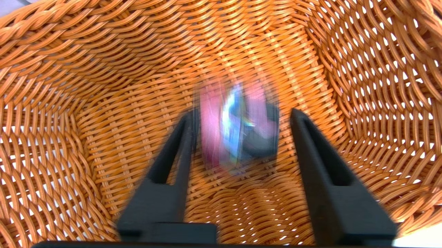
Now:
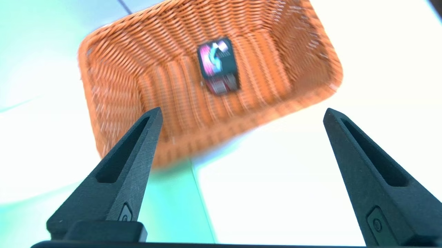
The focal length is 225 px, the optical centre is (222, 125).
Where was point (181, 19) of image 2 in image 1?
[146, 14]
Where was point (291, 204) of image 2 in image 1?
out of view
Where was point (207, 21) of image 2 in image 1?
[196, 14]
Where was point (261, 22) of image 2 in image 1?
[291, 12]
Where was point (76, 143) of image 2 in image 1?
out of view
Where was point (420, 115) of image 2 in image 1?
out of view
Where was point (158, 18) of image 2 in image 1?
[94, 13]
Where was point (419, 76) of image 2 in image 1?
out of view
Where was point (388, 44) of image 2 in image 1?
out of view
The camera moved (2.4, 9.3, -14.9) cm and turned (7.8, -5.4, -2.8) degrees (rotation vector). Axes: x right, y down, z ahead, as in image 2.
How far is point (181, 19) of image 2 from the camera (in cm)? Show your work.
Same point in image 1: (146, 14)
Lens distortion: small
With the camera's turn undone = (146, 14) rotated by (-7.8, 5.4, 2.8) degrees = (177, 49)
Shift in y = 49 - 19 = 30 px
Pixels from centre = 49 - 125 = -76 px
Depth = (focal length · move down - pixels from centre · move ahead) / shift = (225 · 9.3 - (-76) · (-14.9)) / 30 = (2092.5 - 1132.4) / 30 = 960.1 / 30 = 32.0 cm
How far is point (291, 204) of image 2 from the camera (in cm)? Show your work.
Same point in image 1: out of view, so can't triangulate
Depth by eye ≈ 30.6 cm
